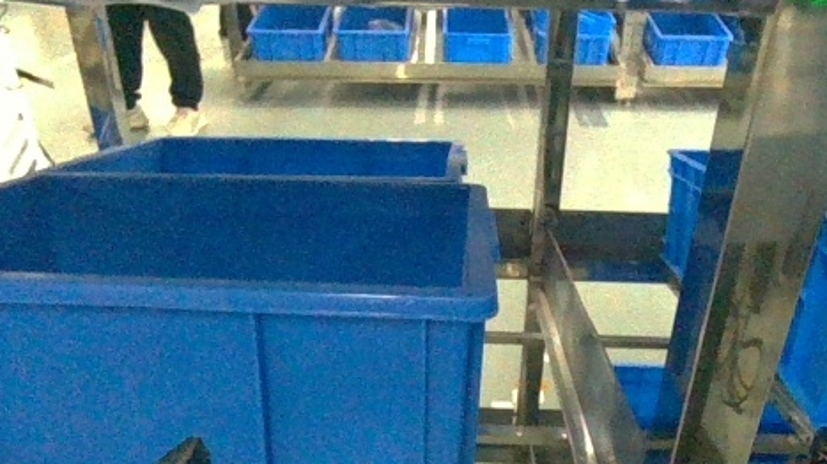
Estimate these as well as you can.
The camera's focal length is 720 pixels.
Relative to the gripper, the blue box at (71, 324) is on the left.
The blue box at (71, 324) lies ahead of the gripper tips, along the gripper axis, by 280mm.
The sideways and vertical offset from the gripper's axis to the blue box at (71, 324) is 231mm left and 165mm down.
